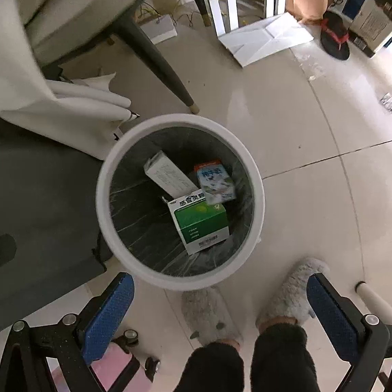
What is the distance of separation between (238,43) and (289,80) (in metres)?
0.175

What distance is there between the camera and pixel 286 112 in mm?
468

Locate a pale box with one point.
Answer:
[168,174]

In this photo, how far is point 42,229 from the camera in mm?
342

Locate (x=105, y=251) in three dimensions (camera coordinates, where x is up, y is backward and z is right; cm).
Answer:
(-14.8, -53.3, -25.5)

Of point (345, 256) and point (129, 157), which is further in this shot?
point (345, 256)

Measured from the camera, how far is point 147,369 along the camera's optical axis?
1.798 feet

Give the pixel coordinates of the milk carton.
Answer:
(216, 183)

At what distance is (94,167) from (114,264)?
0.291m

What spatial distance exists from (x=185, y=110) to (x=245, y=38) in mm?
275

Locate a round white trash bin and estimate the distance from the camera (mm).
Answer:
[257, 187], 245 mm

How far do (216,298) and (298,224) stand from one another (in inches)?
11.62

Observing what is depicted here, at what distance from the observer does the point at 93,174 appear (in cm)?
50.3

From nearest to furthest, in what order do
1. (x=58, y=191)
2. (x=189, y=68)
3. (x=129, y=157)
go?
(x=129, y=157) → (x=58, y=191) → (x=189, y=68)

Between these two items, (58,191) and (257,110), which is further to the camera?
(257,110)

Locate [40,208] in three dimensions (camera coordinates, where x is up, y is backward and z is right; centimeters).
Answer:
(-1.6, -34.2, -31.9)

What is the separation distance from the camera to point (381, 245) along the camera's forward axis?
40.6cm

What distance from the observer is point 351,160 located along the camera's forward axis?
0.428 m

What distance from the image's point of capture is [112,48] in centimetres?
58.6

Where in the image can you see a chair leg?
(160,65)

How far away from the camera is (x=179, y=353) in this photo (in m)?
0.571
